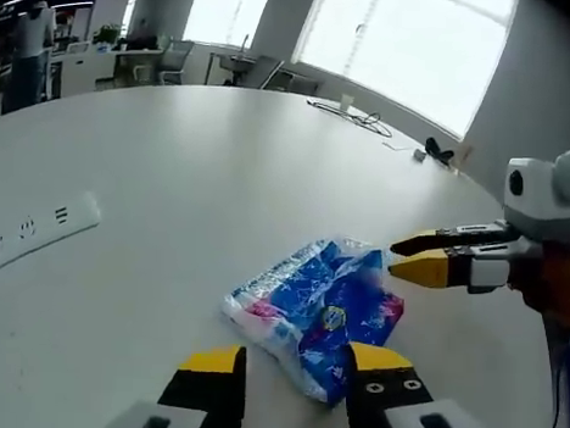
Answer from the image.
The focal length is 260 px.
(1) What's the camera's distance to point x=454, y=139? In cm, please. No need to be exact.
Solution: 158 cm.
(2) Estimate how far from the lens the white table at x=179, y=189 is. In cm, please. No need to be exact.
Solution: 27 cm.
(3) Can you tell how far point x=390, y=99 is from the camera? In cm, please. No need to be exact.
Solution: 182 cm.
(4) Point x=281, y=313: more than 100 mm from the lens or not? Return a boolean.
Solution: True
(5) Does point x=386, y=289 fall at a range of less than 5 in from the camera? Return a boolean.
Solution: False
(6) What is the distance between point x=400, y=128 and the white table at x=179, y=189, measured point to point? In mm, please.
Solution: 1989 mm.
